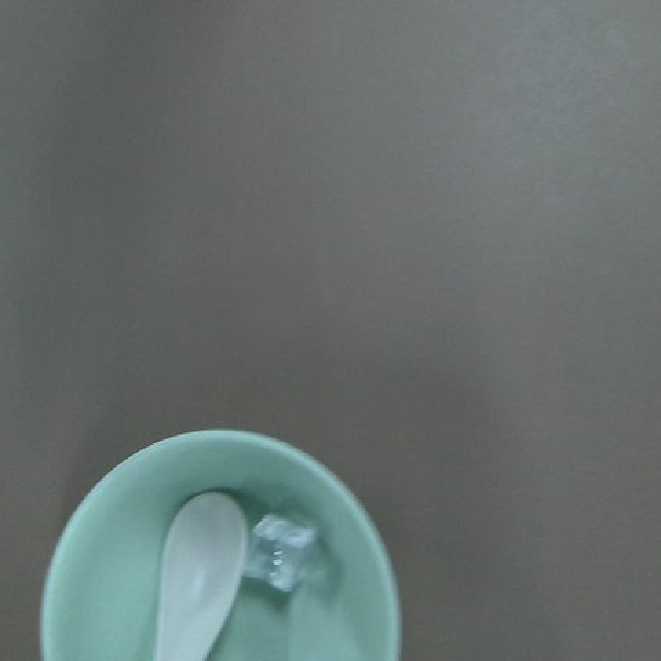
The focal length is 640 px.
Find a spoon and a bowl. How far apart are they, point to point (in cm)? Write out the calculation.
Spoon: pixel (207, 537), depth: about 28.1 cm
Bowl: pixel (101, 588), depth: about 26.1 cm
Gap across the image: about 4.4 cm
Depth gap = 28.1 - 26.1 = 2.0 cm
Total distance = sqrt(gap across the image^2 + depth gap^2) = sqrt(4.4^2 + 2.0^2) = 4.8 cm
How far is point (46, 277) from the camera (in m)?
0.338
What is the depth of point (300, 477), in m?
0.243
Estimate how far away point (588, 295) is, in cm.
28.2
